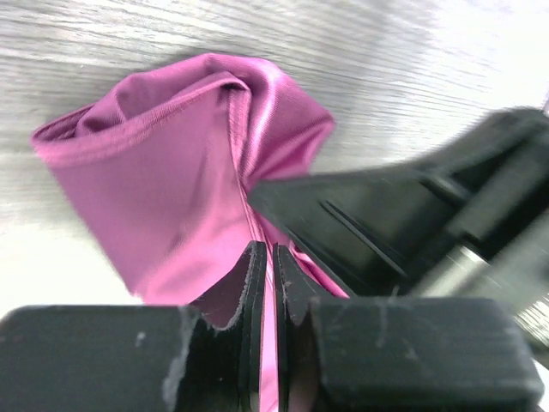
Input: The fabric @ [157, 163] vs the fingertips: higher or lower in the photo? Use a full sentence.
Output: In the photo, the fabric @ [157, 163] appears higher than the fingertips.
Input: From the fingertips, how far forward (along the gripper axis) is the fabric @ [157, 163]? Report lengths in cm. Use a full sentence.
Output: To be level with the fabric @ [157, 163], the gripper must still advance 3.0 centimetres.
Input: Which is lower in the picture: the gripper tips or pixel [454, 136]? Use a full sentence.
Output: In the picture, the gripper tips appear lower than pixel [454, 136].
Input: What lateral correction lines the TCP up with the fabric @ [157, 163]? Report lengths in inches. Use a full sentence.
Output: To line the gripper up with the fabric @ [157, 163], it needs to move 1.9 inches to the left.
